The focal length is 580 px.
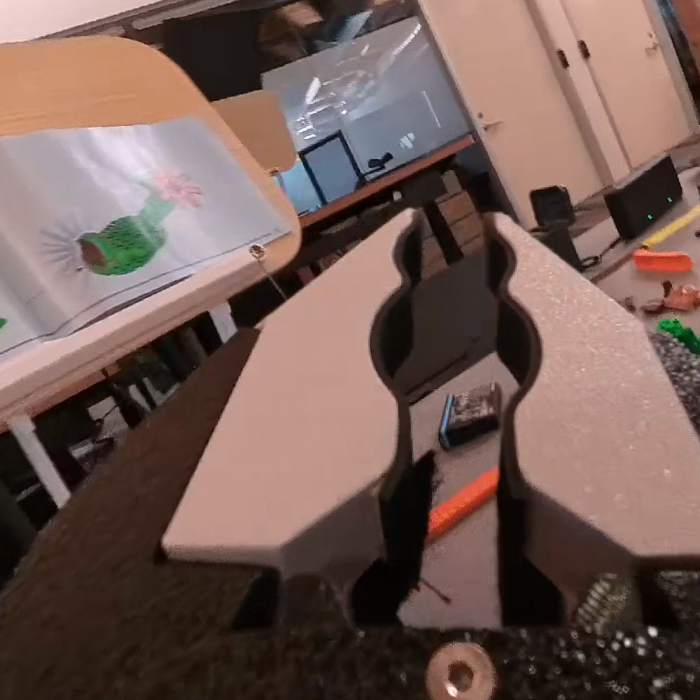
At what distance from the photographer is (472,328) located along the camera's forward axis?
23.58 inches

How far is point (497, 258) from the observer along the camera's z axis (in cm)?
11.4

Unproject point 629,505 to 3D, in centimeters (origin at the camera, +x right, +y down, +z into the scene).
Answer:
(3.4, 1.8, 6.6)

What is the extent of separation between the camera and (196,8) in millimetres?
3676

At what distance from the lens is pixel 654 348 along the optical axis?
85 mm

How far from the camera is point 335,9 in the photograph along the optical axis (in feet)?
12.628

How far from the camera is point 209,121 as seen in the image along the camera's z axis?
499 mm

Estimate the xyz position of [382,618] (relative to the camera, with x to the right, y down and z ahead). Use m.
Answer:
(0.017, 0.102, 0.243)

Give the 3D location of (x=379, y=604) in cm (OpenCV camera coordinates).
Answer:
(1.7, 10.1, 25.2)

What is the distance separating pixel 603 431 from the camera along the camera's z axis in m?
0.075

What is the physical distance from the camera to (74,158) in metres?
0.406

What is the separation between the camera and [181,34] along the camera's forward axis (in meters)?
1.392

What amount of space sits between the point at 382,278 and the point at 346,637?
0.212ft
